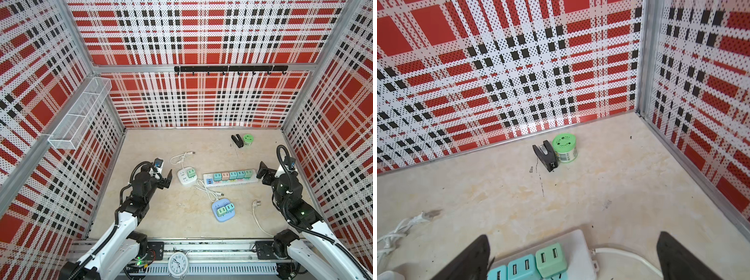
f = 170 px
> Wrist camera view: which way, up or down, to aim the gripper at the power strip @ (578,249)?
Down
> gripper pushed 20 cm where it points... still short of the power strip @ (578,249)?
No
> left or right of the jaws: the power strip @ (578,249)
Right
